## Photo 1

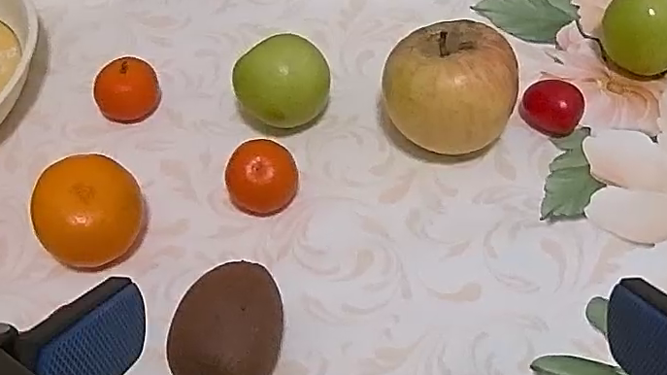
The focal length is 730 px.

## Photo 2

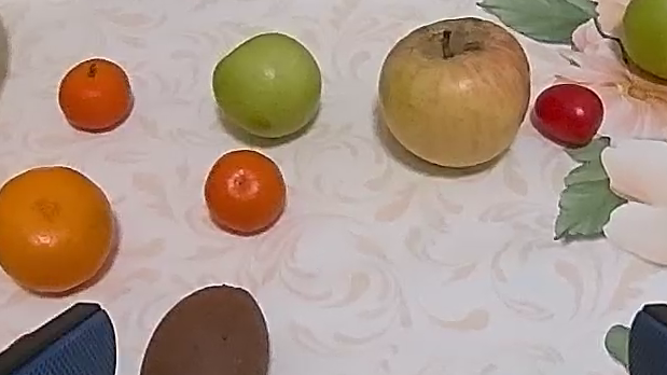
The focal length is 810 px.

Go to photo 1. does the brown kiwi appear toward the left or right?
left
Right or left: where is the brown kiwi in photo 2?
left
